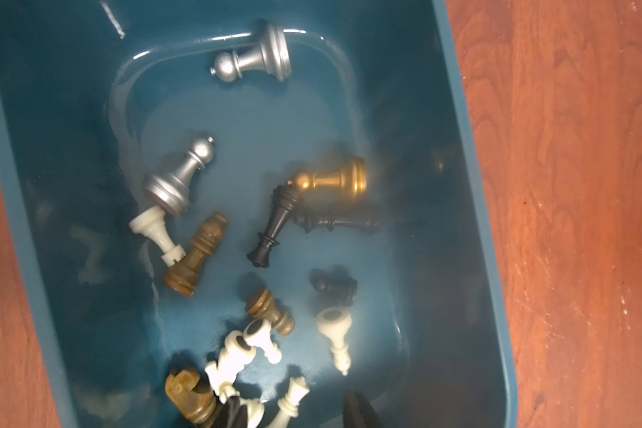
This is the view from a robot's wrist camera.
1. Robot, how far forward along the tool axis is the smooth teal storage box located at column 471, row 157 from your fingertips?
about 5.5 centimetres
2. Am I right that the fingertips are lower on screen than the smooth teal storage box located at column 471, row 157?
yes
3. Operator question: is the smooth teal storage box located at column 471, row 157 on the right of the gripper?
yes
